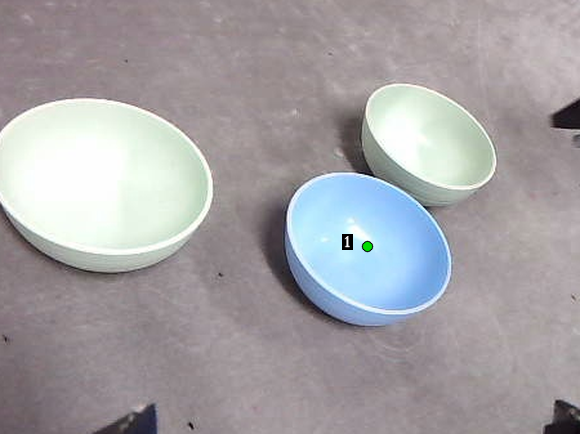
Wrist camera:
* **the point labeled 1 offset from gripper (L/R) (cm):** 1.2 to the right
